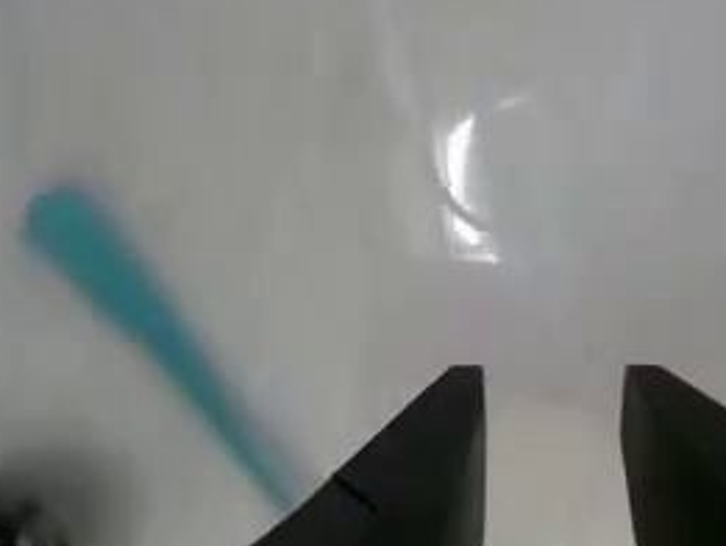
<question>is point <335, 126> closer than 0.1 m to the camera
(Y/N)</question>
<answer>N</answer>
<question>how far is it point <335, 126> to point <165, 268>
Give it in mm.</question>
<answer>52 mm</answer>
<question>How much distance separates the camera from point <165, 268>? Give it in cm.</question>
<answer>21.6 cm</answer>
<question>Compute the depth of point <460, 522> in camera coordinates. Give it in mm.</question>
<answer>76 mm</answer>
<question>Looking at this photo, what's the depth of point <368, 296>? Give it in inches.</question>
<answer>8.0 in</answer>
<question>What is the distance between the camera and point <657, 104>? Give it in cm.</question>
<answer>18.3 cm</answer>
